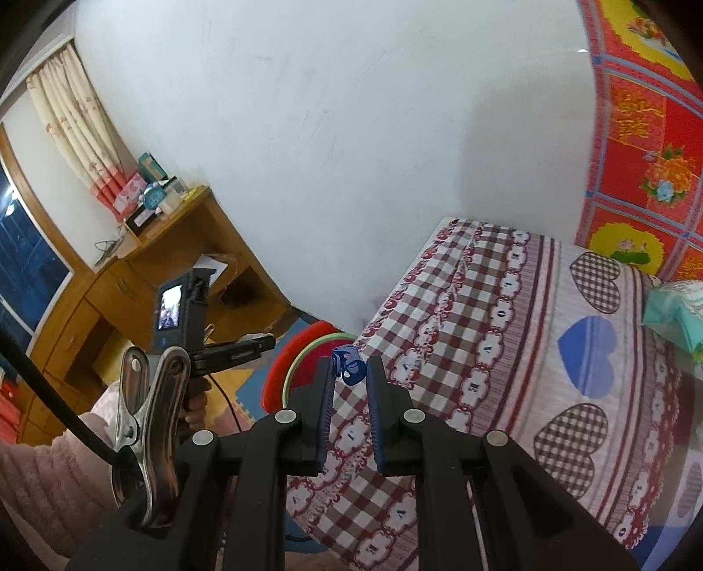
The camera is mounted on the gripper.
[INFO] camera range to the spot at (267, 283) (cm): 116.6
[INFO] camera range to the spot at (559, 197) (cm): 22.2
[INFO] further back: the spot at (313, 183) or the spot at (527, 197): spot at (313, 183)
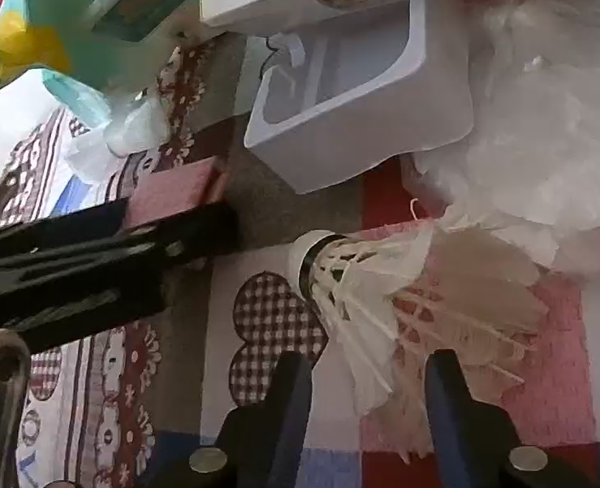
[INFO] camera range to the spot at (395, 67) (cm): 13.6
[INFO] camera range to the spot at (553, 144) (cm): 12.2
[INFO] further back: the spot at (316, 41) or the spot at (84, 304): spot at (316, 41)
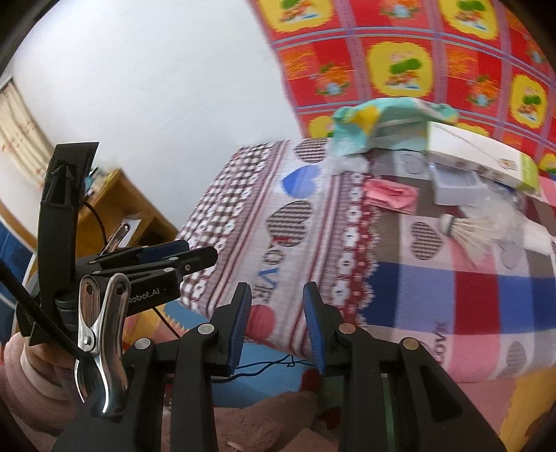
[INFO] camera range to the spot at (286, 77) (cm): 32.3
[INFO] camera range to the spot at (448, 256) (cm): 20.7
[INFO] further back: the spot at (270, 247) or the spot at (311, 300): spot at (270, 247)
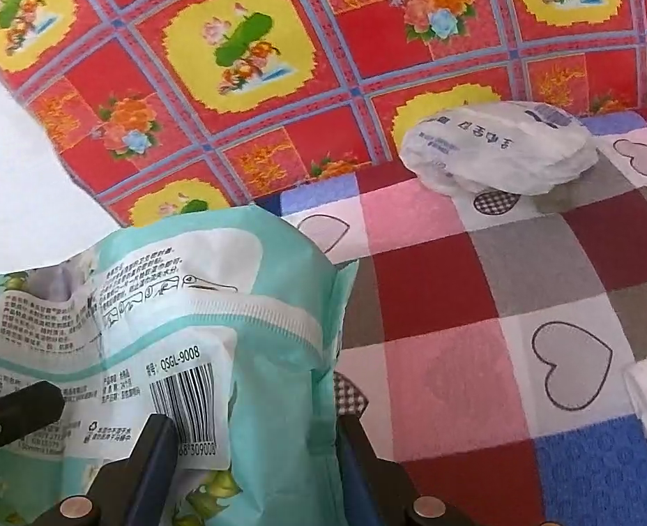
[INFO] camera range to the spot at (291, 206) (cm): 40.4
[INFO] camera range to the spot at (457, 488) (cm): 18.8
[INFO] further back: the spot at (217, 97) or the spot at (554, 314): spot at (217, 97)
